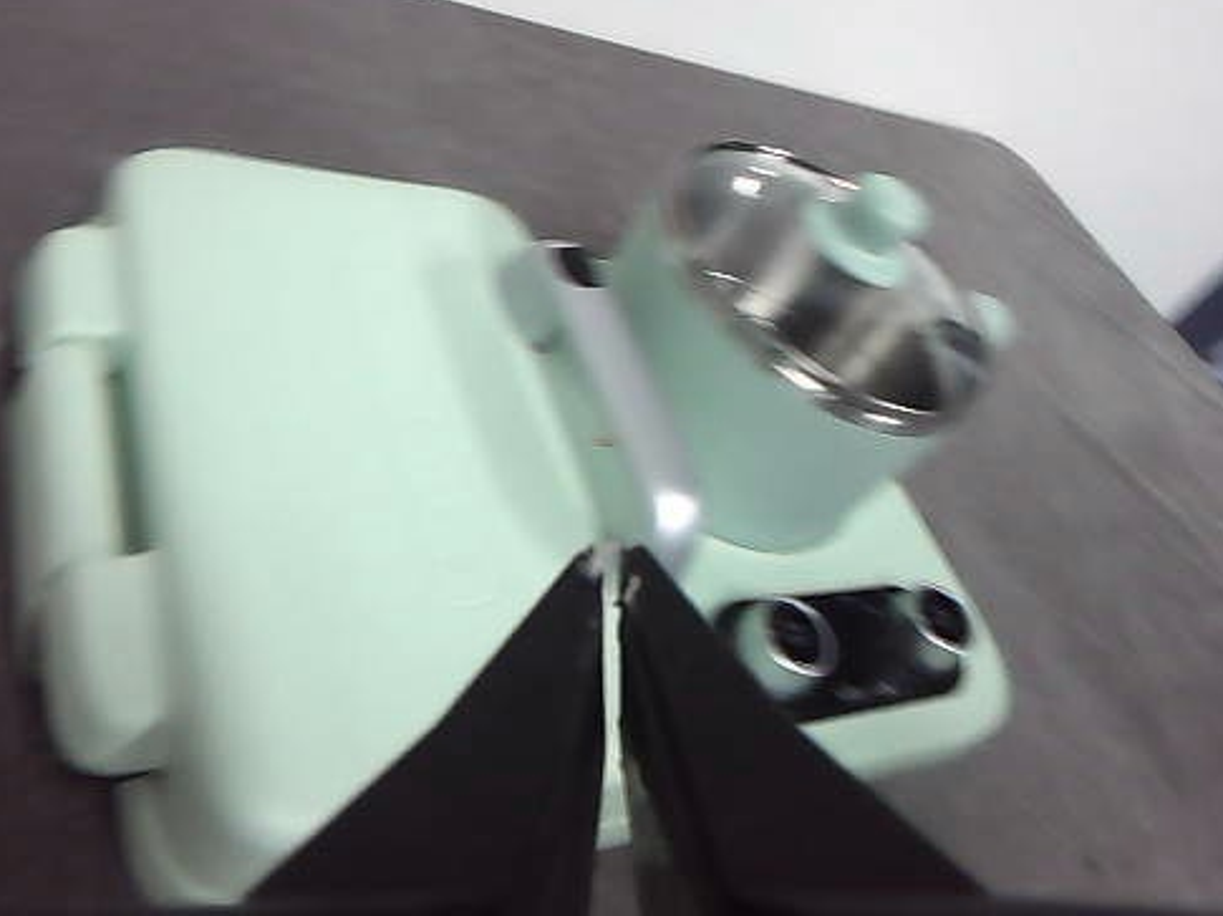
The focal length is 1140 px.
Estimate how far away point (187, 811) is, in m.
0.278
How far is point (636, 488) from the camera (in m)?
0.359
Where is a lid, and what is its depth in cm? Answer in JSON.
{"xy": [803, 258], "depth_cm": 45.3}
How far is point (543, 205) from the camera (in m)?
0.672
